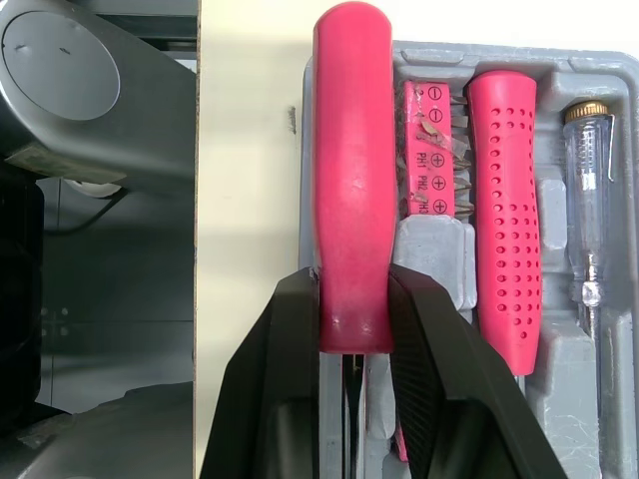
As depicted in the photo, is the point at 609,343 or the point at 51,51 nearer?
the point at 609,343

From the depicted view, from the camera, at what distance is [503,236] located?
126mm

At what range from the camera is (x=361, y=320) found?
8.5 centimetres

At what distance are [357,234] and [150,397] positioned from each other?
24.9 centimetres

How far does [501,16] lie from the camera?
0.515 ft

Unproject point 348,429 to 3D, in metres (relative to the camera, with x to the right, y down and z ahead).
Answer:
(0.007, 0.045, 0.094)

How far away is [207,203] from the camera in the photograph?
0.142 meters

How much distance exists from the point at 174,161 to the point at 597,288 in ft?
0.794

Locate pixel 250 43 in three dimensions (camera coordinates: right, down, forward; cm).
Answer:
(-2.7, -7.6, 14.7)

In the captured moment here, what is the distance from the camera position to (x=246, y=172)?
0.471 ft

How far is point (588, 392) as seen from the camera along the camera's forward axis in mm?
124

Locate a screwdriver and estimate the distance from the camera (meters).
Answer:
(352, 151), 0.090 meters

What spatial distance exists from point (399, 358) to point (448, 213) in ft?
0.204

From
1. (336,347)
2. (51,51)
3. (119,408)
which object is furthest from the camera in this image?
(119,408)

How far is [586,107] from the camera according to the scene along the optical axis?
0.133 m

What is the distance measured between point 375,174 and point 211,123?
0.081 m

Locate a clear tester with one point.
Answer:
(590,231)

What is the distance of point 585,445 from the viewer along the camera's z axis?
0.404ft

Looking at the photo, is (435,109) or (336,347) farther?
(435,109)
